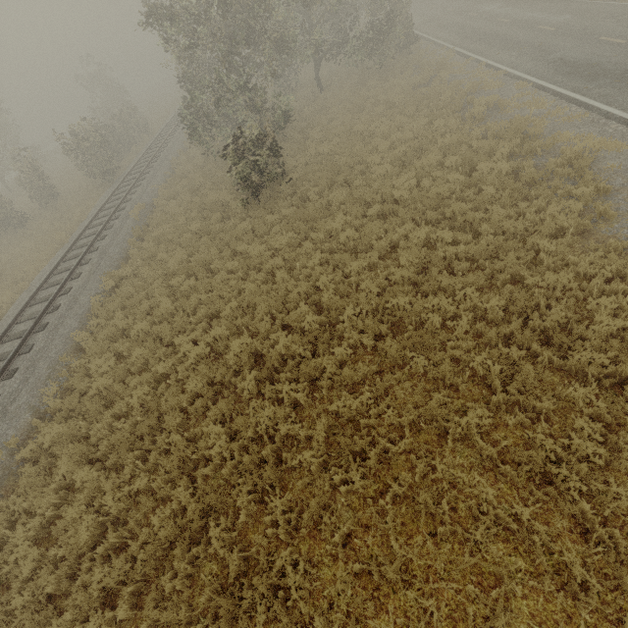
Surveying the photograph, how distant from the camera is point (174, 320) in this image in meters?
9.92

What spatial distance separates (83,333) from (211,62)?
16.9m

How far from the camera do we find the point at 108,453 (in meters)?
7.89

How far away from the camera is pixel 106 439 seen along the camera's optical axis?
26.6ft

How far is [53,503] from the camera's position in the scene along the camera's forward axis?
7.33m

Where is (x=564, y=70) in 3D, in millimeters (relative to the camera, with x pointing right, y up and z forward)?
(10692, 10399, 13391)

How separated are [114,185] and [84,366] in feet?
59.5

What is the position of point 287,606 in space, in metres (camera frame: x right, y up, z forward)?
(-0.41, -4.66, 5.00)

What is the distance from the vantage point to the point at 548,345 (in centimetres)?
644

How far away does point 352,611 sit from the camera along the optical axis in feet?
15.5

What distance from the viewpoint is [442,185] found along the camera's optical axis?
421 inches

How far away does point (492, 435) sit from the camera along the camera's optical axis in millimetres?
5590

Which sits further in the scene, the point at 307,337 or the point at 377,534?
the point at 307,337

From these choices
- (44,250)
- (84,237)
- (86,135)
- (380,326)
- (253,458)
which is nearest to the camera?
(253,458)

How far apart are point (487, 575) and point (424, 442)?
6.57 feet

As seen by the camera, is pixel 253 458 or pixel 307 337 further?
pixel 307 337

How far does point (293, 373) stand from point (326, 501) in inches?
119

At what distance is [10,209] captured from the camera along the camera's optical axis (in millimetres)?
22516

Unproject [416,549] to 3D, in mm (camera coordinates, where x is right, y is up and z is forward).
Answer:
(1579, -3635, 4836)

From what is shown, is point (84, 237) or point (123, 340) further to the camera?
point (84, 237)

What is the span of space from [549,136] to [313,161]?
9.56 metres

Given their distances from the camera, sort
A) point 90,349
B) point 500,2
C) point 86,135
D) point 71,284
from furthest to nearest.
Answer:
point 500,2 > point 86,135 > point 71,284 > point 90,349

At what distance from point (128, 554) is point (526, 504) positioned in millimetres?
7240
